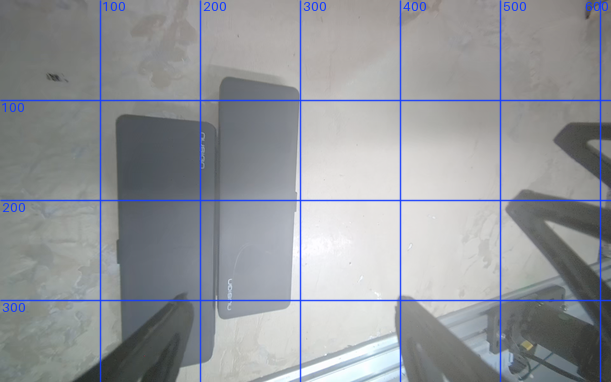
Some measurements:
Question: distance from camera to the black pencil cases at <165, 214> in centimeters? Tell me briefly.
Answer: About 16.7cm from the camera.

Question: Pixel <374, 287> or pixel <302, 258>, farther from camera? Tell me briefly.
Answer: Probably pixel <374, 287>.

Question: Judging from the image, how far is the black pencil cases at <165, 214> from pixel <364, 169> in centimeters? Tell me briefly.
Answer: Straight line: 20.3cm.

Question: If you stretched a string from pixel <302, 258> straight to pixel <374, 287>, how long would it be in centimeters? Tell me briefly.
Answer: I'd say 11.0cm.

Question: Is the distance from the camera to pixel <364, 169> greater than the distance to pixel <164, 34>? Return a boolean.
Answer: True

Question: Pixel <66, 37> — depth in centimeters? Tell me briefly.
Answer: Approximately 15.8cm.

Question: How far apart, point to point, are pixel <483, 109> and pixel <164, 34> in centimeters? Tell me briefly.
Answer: They're about 39.6cm apart.

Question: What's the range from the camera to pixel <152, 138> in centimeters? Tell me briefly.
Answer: I'd estimate 16.0cm.

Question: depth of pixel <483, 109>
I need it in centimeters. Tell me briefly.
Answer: That's 30.2cm.

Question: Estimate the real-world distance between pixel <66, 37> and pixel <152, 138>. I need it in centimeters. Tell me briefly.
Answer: I'd say 9.4cm.

